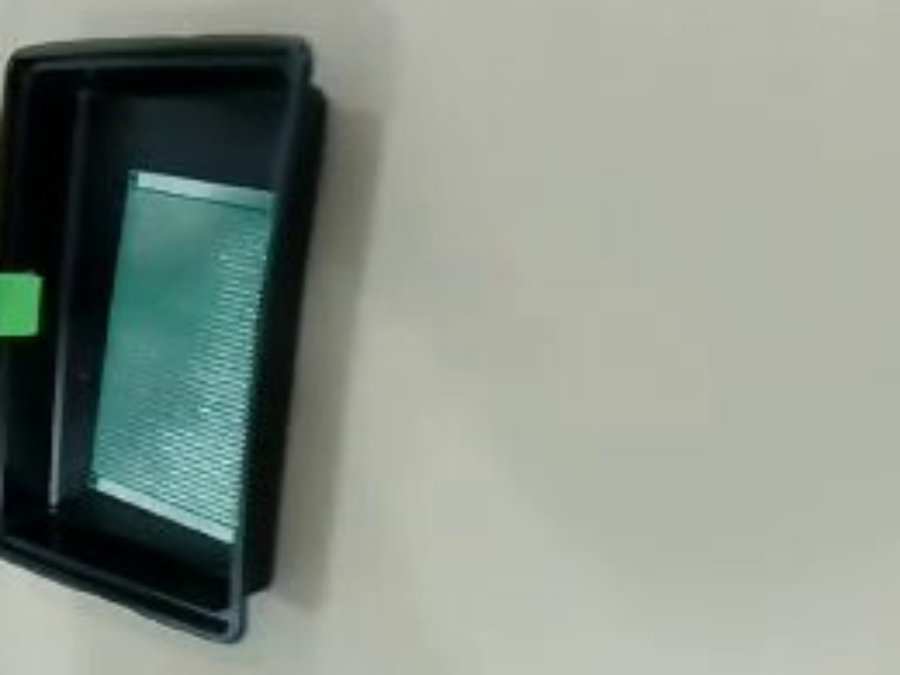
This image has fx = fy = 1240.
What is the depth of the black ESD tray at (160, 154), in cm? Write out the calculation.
True span ≈ 19.7 cm
Opposite edges: (128, 608), (169, 38)
Span in pixels = √((169 - 128)² + (608 - 38)²) = 571 px
Depth = focal length · true span / span in pixels = 1240 · 19.7 / 571 = 42.8 cm
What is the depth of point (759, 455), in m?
0.30
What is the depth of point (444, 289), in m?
0.36
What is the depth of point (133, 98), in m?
0.43
